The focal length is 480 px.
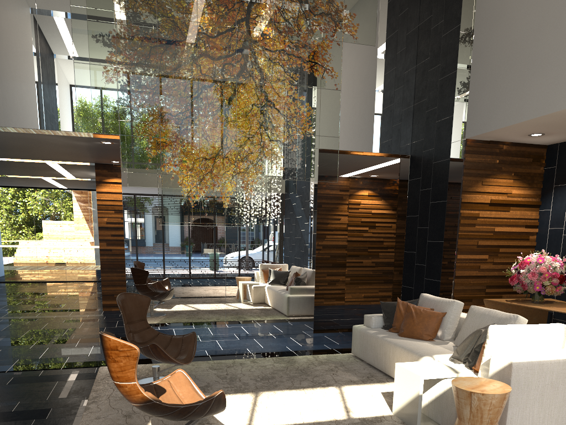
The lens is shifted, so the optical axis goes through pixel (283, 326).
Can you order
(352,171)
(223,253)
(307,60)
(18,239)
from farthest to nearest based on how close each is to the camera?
(18,239), (352,171), (223,253), (307,60)

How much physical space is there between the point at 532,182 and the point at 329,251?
460cm

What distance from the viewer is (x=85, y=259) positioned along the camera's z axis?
48.9ft

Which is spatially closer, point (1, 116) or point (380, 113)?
point (1, 116)

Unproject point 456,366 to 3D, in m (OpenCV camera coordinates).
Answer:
(1.52, 0.34, 4.18)

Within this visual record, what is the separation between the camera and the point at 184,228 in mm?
6772

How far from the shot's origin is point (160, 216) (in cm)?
666

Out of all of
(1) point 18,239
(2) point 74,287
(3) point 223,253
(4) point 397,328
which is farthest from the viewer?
(1) point 18,239

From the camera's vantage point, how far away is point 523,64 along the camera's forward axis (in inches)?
205

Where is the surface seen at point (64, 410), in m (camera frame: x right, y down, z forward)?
(-1.89, 0.73, 4.14)

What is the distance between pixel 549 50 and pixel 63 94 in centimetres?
566

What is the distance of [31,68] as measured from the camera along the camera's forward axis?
19.4 ft

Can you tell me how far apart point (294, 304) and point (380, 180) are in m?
4.66

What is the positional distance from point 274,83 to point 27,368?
176 inches

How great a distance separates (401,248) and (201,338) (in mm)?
3567

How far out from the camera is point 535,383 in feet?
11.4

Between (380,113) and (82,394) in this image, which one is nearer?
(82,394)

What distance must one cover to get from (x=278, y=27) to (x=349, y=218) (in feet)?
16.8

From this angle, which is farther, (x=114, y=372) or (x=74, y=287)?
(x=74, y=287)

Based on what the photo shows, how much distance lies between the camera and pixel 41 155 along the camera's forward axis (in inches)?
322

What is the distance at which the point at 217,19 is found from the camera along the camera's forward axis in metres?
5.55

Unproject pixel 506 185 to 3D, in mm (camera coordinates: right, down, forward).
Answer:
(3029, -1927, 6473)

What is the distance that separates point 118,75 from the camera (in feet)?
17.7
